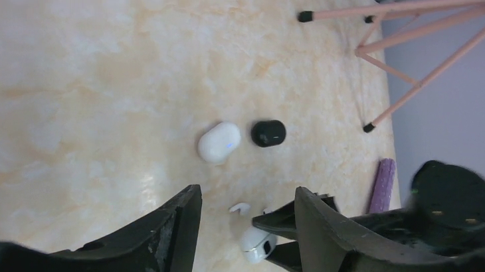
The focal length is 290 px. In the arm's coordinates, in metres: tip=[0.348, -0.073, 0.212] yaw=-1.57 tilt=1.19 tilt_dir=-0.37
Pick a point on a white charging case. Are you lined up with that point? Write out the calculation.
White charging case: at (220, 140)
Going straight down, the gripper lands at: (117, 201)
Gap right in the picture ≈ 0.112 m
Gap up in the picture ≈ 0.077 m
Picture right, in the arm's axes = (cos(yaw), sin(yaw)) = (cos(-1.57), sin(-1.57)) = (0.001, -1.000)
Picture up, in the arm's axes = (-sin(yaw), cos(yaw)) = (1.000, 0.001)
Move = gap right × picture right + gap up × picture up = 0.112 × (0.001, -1.000) + 0.077 × (1.000, 0.001) = (0.077, -0.112) m
Target = tip + move = (0.348, -0.073) + (0.077, -0.112) = (0.425, -0.185) m
Length of the move = √(0.077² + (-0.112)²) = 0.136 m
Lined up (within 0.02 m)? 0.136 ≥ 0.02, so no
